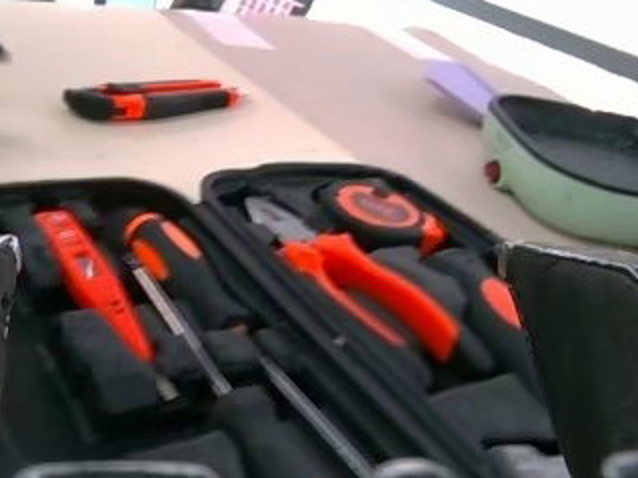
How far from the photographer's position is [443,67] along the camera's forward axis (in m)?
0.744

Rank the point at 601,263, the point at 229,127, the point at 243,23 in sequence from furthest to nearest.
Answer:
the point at 243,23 → the point at 229,127 → the point at 601,263

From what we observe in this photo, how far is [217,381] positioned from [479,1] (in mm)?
973

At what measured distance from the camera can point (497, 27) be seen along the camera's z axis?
3.678 feet

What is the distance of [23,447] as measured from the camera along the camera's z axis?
9.37 inches

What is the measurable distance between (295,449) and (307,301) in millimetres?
82

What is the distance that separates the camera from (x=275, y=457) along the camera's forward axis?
9.85 inches

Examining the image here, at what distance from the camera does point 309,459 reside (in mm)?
259

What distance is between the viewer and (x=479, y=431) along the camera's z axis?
11.43 inches

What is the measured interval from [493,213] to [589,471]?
0.459 m

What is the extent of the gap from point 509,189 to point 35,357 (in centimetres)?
37.8

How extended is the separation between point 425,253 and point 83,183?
177mm

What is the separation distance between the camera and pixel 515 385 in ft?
1.048

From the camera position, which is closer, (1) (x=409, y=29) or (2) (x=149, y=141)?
(2) (x=149, y=141)

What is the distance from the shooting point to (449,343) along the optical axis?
1.097 feet

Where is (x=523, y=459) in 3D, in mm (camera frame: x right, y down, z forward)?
(69, 75, 282)

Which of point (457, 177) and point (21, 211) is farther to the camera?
point (457, 177)

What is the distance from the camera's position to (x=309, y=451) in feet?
0.874

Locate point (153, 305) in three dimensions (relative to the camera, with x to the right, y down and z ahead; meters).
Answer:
(-0.066, 0.026, 0.314)

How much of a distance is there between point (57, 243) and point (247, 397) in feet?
0.380

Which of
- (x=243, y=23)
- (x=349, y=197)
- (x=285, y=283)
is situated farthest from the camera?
(x=243, y=23)

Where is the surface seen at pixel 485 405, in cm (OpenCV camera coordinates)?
(6.1, 6.1, 30.4)
